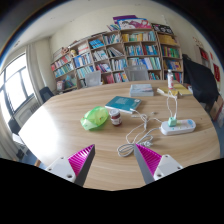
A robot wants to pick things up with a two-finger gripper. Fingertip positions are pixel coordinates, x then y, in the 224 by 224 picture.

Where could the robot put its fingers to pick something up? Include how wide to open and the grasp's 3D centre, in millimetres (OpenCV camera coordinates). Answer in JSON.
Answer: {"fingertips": [[109, 117], [122, 114]], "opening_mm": 73, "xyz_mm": [19, 23, 479]}

